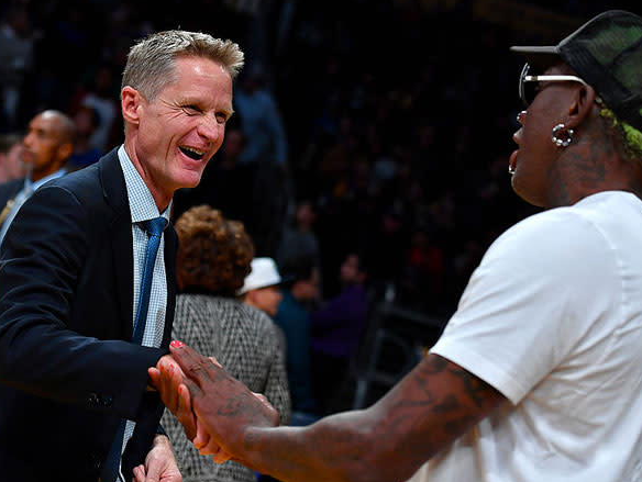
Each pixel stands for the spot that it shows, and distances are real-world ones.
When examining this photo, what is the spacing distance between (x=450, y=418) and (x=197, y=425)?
0.68m

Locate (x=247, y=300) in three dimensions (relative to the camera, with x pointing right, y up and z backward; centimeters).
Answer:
(-42, -34, -516)

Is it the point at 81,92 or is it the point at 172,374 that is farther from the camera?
the point at 81,92

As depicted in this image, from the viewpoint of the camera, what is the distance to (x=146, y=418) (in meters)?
2.39

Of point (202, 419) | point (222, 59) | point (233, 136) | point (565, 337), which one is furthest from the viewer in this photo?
point (233, 136)

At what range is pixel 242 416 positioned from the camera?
1875 mm

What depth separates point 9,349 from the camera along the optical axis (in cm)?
201

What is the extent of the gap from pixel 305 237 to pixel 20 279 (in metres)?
7.99

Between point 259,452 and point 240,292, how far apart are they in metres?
3.23

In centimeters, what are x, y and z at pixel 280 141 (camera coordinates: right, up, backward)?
(-48, 120, -1081)

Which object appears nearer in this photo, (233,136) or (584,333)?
(584,333)

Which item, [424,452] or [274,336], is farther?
[274,336]

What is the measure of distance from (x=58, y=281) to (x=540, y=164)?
1.11 m

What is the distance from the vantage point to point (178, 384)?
2.03 metres

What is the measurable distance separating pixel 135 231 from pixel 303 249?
300 inches

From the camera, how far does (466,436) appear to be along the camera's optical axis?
170 cm

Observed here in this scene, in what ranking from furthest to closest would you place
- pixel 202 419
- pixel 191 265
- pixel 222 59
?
pixel 191 265, pixel 222 59, pixel 202 419

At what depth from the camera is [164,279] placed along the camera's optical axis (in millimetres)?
2462

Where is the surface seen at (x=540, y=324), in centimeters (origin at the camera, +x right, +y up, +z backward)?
(38, -15, -157)

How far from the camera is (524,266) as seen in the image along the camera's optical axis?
158cm

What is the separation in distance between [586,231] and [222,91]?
1.23 m

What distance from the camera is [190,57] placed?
244cm

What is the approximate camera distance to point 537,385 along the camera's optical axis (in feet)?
5.39
